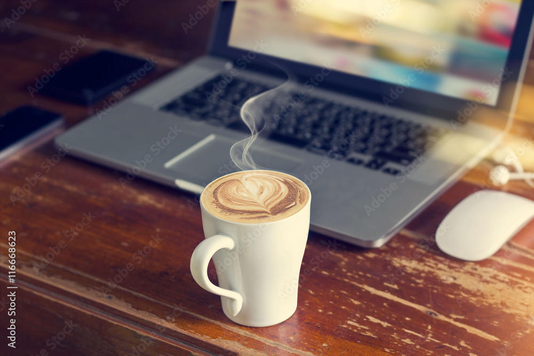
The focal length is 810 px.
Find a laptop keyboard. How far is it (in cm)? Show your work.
Position in the image: (312, 125)
Edges: (166, 103), (427, 148)
Size in pixels = sqrt((427 - 166)^2 + (148 - 103)^2) = 265 px
Actual size: about 24.8 cm
Depth = focal length * actual size / size in pixels = 810 * 24.8 / 265 = 75.8 cm
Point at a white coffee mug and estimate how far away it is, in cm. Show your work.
Position in the image: (253, 265)
Edges: (225, 313), (304, 184)
Size in pixels = sqrt((304 - 225)^2 + (313 - 184)^2) = 151 px
Actual size: about 10.3 cm
Depth = focal length * actual size / size in pixels = 810 * 10.3 / 151 = 55.3 cm
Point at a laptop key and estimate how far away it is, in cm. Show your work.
Position in the image: (394, 157)
Edges: (374, 154), (413, 160)
Size in pixels = sqrt((413 - 374)^2 + (160 - 154)^2) = 39 px
Actual size: about 3.4 cm
Depth = focal length * actual size / size in pixels = 810 * 3.4 / 39 = 70.6 cm
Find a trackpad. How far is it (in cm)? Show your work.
Position in the image: (220, 160)
Edges: (165, 163), (301, 161)
Size in pixels = sqrt((301 - 165)^2 + (163 - 161)^2) = 136 px
Actual size: about 12.2 cm
Depth = focal length * actual size / size in pixels = 810 * 12.2 / 136 = 72.7 cm
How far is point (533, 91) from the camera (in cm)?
83.0
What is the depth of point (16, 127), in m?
0.785
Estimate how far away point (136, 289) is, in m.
0.611
